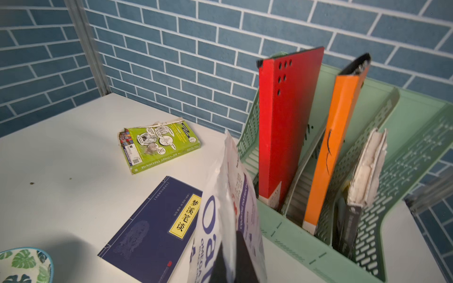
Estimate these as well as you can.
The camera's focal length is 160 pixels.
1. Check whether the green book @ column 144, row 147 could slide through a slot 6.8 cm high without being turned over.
Yes.
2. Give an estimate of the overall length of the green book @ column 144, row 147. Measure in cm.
19.8 cm.
